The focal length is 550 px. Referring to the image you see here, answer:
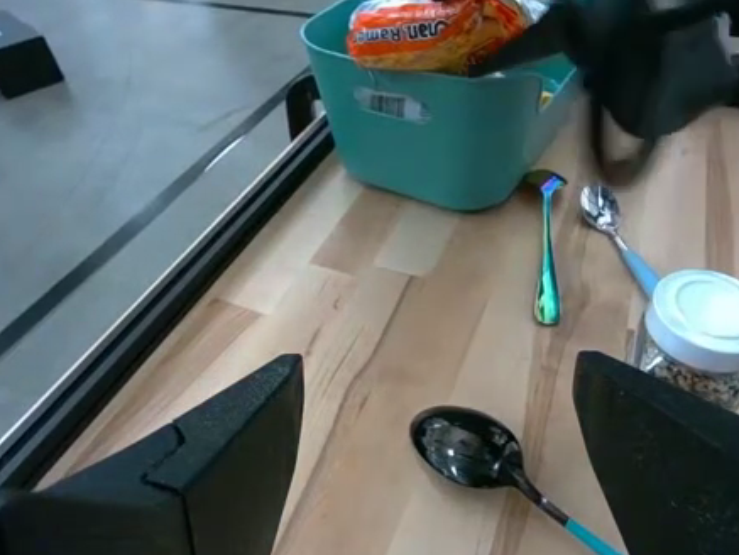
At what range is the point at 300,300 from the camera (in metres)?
0.38

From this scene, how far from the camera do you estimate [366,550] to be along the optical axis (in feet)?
0.84

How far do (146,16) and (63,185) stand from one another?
164.6 centimetres

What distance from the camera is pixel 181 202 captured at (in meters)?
1.95

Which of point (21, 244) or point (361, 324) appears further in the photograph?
point (21, 244)

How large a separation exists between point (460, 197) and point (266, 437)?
349 mm

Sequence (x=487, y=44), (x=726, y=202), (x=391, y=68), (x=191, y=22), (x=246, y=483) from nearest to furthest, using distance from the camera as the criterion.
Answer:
(x=246, y=483) < (x=487, y=44) < (x=391, y=68) < (x=726, y=202) < (x=191, y=22)

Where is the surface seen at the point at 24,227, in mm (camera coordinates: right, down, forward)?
(-1186, -172, 1924)

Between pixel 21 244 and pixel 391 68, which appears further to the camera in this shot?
pixel 21 244

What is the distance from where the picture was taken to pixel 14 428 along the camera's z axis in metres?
0.30

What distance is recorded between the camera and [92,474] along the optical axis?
0.06 m

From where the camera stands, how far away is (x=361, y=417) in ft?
1.01

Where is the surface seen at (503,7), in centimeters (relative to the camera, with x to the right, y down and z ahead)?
(7.2, -14.5, 29.1)

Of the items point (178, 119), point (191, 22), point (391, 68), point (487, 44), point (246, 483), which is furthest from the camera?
point (191, 22)

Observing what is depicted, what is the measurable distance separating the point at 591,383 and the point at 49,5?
4.22 m

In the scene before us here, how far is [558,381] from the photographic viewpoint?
1.032ft

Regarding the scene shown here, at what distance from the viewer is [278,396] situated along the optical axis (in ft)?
0.29

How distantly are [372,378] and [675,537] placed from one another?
257 millimetres

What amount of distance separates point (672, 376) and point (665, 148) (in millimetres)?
337

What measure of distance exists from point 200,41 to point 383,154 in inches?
114.45

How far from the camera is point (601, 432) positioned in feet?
0.31

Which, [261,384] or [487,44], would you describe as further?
[487,44]

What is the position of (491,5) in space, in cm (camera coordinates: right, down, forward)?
(6.5, -14.6, 29.1)
